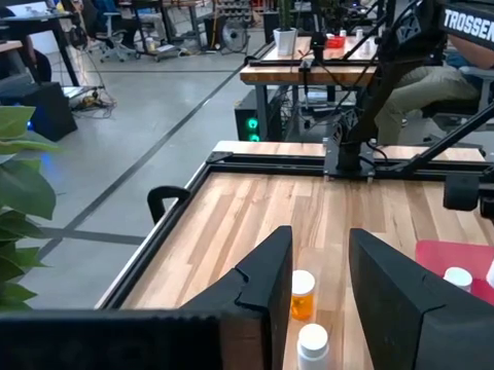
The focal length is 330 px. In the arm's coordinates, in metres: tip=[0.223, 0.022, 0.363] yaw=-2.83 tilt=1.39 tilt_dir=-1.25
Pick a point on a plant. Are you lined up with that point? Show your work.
Plant: at (7, 190)
Spot straight below the gripper: below the picture
Offset right in the picture ≈ -0.156 m
Offset up in the picture ≈ 0.058 m
Picture right, in the arm's axes = (cos(yaw), sin(yaw)) = (cos(-2.83), sin(-2.83)) = (-0.952, -0.307)
Picture up, in the arm's axes = (-sin(yaw), cos(yaw)) = (0.307, -0.952)
Move = offset right · picture right + offset up · picture up = -0.156 · (-0.952, -0.307) + 0.058 · (0.307, -0.952) = (0.166, -0.007) m
New position = tip + move = (0.223, 0.022) + (0.166, -0.007) = (0.389, 0.015) m
Distance to move = √(0.166² + (-0.007)²) = 0.166 m
Lined up (within 0.02 m)? 0.166 ≥ 0.02, so no
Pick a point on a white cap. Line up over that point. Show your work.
White cap: at (458, 273)
Spot straight below the gripper: below the picture
Offset right in the picture ≈ 0.212 m
Offset up in the picture ≈ 0.269 m
Picture right, in the arm's axes = (cos(yaw), sin(yaw)) = (cos(-2.83), sin(-2.83)) = (-0.952, -0.307)
Picture up, in the arm's axes = (-sin(yaw), cos(yaw)) = (0.307, -0.952)
Move = offset right · picture right + offset up · picture up = 0.212 · (-0.952, -0.307) + 0.269 · (0.307, -0.952) = (-0.119, -0.321) m
New position = tip + move = (0.223, 0.022) + (-0.119, -0.321) = (0.104, -0.299) m
Distance to move = √((-0.119)² + (-0.321)²) = 0.342 m
Already lined up (within 0.02 m)? 0.342 ≥ 0.02, so no
